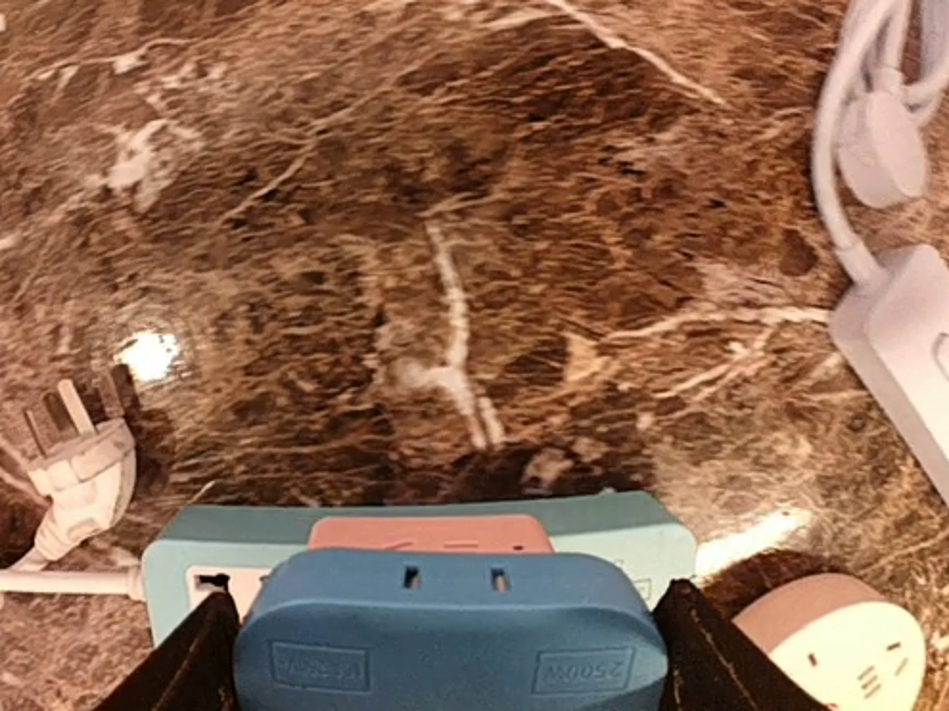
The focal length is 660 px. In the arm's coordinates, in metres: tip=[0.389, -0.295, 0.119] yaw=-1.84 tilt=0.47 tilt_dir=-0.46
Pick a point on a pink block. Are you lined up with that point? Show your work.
Pink block: at (510, 533)
Spot straight below the gripper: (452, 624)
Error right in the image ≈ 0.019 m
Error up in the image ≈ -0.006 m, ignoring height (the point only appears above the landing spot because of the viewpoint)
Image right, in the arm's axes = (cos(yaw), sin(yaw)) = (cos(-1.84), sin(-1.84)) = (-0.266, -0.964)
Image up, in the arm's axes = (-sin(yaw), cos(yaw)) = (0.964, -0.266)
Move = error right * image right + error up * image up = 0.019 * (-0.266, -0.964) + (-0.006) * (0.964, -0.266) = (-0.011, -0.017) m
Target = tip + move = (0.389, -0.295) + (-0.011, -0.017) = (0.378, -0.312) m
Distance to move = sqrt((-0.011)^2 + (-0.017)^2) = 0.02025 m
Lined up (within 0.02 m)? 0.02025 >= 0.02, so no
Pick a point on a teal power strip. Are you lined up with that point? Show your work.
Teal power strip: at (625, 527)
Spot straight below the gripper: (452, 624)
Error right in the image ≈ 0.054 m
Error up in the image ≈ -0.013 m, ignoring height (the point only appears above the landing spot because of the viewpoint)
Image right, in the arm's axes = (cos(yaw), sin(yaw)) = (cos(-1.84), sin(-1.84)) = (-0.266, -0.964)
Image up, in the arm's axes = (-sin(yaw), cos(yaw)) = (0.964, -0.266)
Move = error right * image right + error up * image up = 0.054 * (-0.266, -0.964) + (-0.013) * (0.964, -0.266) = (-0.027, -0.049) m
Target = tip + move = (0.389, -0.295) + (-0.027, -0.049) = (0.362, -0.344) m
Distance to move = sqrt((-0.027)^2 + (-0.049)^2) = 0.056 m
Lined up (within 0.02 m)? 0.056 >= 0.02, so no
